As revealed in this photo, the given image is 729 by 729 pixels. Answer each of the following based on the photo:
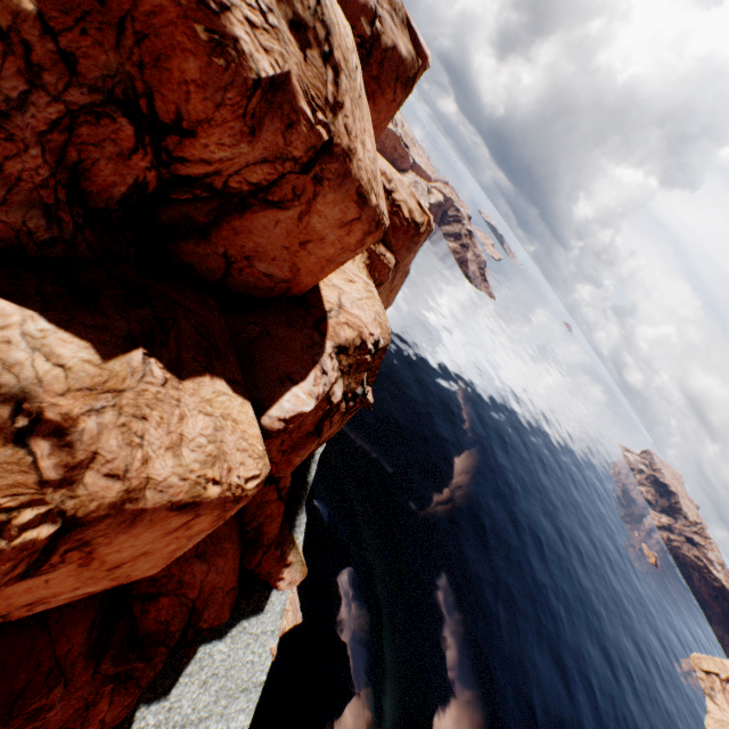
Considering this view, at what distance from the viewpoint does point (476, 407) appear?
7688 cm

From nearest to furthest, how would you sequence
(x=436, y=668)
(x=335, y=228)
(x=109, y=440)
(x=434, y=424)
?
(x=109, y=440)
(x=335, y=228)
(x=436, y=668)
(x=434, y=424)

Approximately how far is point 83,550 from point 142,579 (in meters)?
8.57

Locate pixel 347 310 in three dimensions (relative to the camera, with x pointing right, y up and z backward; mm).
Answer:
(-1149, 3764, -25359)

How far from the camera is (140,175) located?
39.1ft

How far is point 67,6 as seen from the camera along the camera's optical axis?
8602 mm

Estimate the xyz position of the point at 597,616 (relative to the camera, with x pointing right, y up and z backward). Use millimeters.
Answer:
(43177, -46766, -67562)

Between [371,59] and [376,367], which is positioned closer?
[371,59]

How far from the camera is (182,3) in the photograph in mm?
9492

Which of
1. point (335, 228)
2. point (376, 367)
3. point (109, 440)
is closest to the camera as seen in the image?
point (109, 440)

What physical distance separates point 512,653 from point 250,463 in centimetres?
4799

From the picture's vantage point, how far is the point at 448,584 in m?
42.5

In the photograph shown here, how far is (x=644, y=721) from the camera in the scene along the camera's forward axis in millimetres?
60156

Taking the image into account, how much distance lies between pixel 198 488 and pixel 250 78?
13558mm

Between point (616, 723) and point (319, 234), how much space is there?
79664mm

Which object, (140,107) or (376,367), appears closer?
(140,107)

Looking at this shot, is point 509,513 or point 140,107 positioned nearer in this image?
point 140,107

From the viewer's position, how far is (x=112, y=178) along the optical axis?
11.4 meters

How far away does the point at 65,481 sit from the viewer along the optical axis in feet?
31.4

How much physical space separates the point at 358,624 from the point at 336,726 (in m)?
6.52

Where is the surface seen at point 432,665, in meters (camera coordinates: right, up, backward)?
(6.51, -28.93, -35.00)

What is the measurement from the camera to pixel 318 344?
22.8m

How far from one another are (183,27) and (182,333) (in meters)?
8.95
